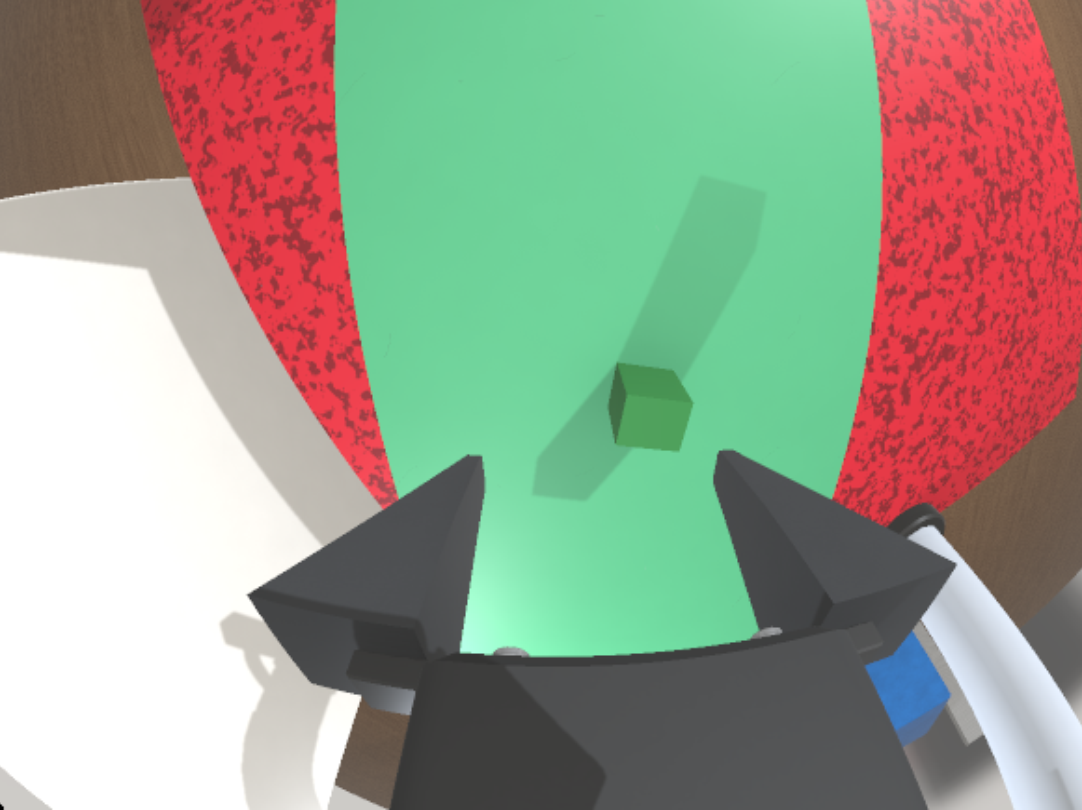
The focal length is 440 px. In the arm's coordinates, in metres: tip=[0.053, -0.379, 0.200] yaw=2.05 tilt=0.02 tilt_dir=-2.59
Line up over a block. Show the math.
Block: pixel (649, 408)
Going straight down, the gripper lands at: (581, 321)
Offset right in the image ≈ 0.033 m
Offset up in the image ≈ -0.033 m
Image right, in the arm's axes = (cos(yaw), sin(yaw)) = (cos(2.05), sin(2.05)) = (-0.461, 0.887)
Image up, in the arm's axes = (-sin(yaw), cos(yaw)) = (-0.887, -0.461)
Move = offset right × image right + offset up × image up = 0.033 × (-0.461, 0.887) + (-0.033) × (-0.887, -0.461) = (0.014, 0.044) m
New position = tip + move = (0.053, -0.379) + (0.014, 0.044) = (0.067, -0.335) m
Distance to move = √(0.014² + 0.044²) = 0.046 m
Lined up already (within 0.02 m)? 0.046 ≥ 0.02, so no
